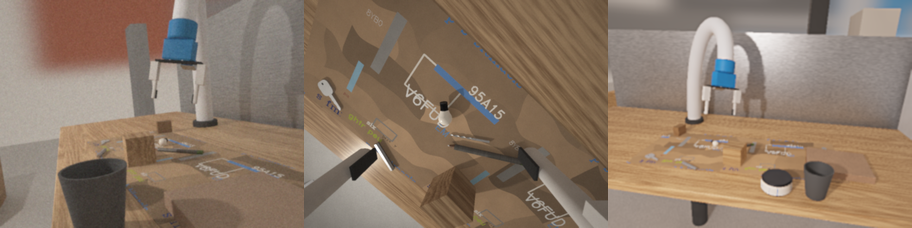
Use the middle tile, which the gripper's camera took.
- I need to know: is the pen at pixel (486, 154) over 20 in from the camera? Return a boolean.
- False
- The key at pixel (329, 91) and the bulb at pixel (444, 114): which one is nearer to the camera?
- It looks like the bulb is nearer.
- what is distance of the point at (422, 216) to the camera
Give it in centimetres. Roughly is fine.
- About 33 cm from the camera.
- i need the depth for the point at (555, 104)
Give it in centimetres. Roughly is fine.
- Estimated at 18 cm.
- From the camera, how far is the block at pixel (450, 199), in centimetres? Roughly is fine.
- That's 20 cm.
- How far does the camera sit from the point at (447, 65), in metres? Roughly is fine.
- I'd say 0.19 m.
